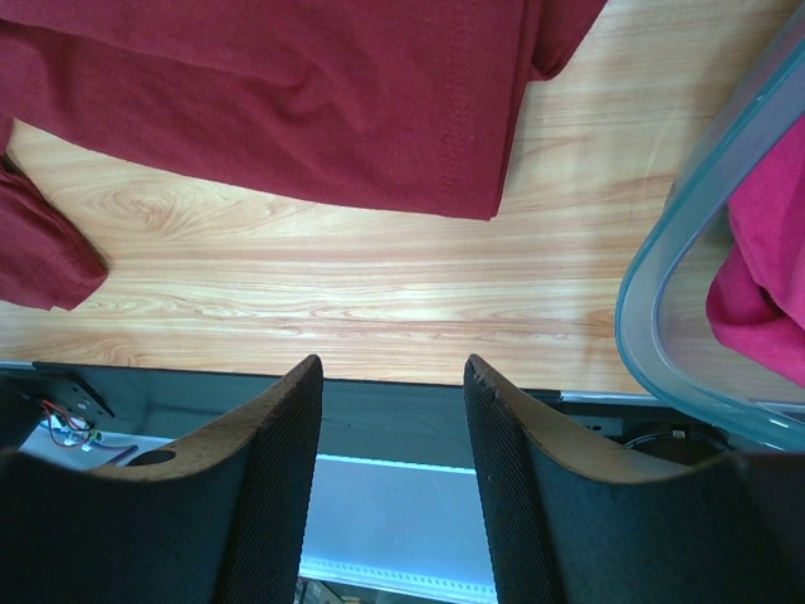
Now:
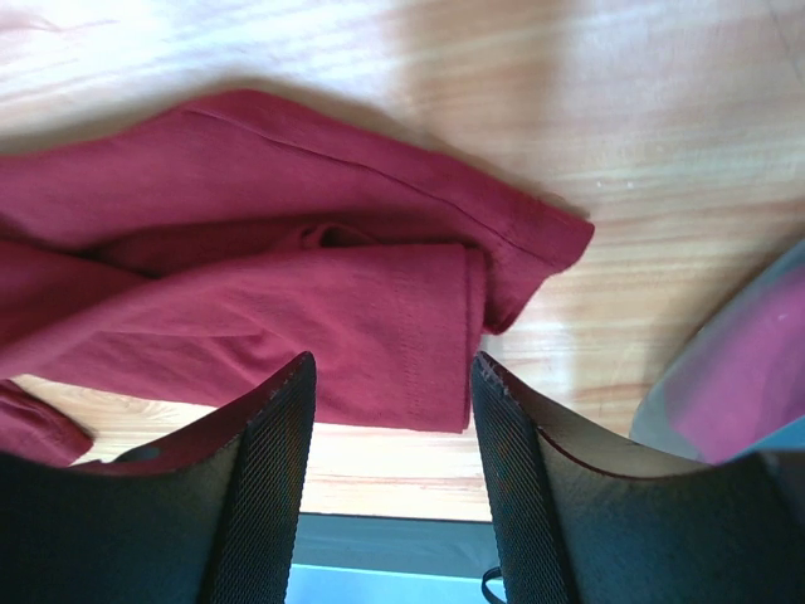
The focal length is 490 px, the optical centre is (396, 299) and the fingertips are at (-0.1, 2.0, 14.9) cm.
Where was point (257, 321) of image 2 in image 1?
[304, 48]
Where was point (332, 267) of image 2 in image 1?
out of view
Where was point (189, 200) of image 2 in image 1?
out of view
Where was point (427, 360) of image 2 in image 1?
[471, 101]
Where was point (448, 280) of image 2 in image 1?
out of view
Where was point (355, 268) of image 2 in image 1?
out of view
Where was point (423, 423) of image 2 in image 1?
[454, 200]
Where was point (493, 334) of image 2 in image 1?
[540, 80]
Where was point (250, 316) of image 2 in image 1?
[298, 40]
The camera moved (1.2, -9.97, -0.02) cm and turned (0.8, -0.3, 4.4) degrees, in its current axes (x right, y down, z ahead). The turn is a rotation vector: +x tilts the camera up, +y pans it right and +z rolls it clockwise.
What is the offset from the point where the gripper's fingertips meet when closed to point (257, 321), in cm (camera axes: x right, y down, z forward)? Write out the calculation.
Same point in image 1: (304, 48)
Lens distortion: small
Without the rotation = (304, 48) rotated by (-0.8, 0.3, -4.4) degrees = (289, 64)
Disparity in y = 64 - 321 = -257 px
Pixels from centre = 64 - 299 = -235 px
Depth = (focal length × move down - pixels from centre × move ahead) / disparity = (490 × (-9.97) - (-235) × (-0.02)) / (-257) = (-4885.3 - 4.7) / (-257) = -4890 / (-257) = 19.0 cm
Right of the camera = (x - centre x) × depth / focal length = (257 - 396) × 19.0 / 490 = -5.4 cm
Down from the camera = (y - centre y) × depth / focal length = (321 - 299) × 19.0 / 490 = 0.9 cm
From the fingertips = (right, down, depth) - fingertips = (-5.4, 0.9, 19.0) - (-0.1, 2.0, 14.9) = (-5.3, -1.1, 4.1) cm
Would closing now pinch that exact spot? no
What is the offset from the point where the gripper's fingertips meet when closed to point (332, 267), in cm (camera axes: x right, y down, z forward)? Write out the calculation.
Same point in image 1: out of view, so can't triangulate
Estimated depth ≈ 15.9 cm
Right of the camera = (x - centre x) × depth / focal length = (332 - 396) × 15.9 / 490 = -2.1 cm
Down from the camera = (y - centre y) × depth / focal length = (267 - 299) × 15.9 / 490 = -1.0 cm
From the fingertips = (right, down, depth) - fingertips = (-2.1, -1.0, 15.9) - (-0.1, 2.0, 14.9) = (-2.0, -3.0, 1.0) cm
Would closing now pinch that exact spot? no
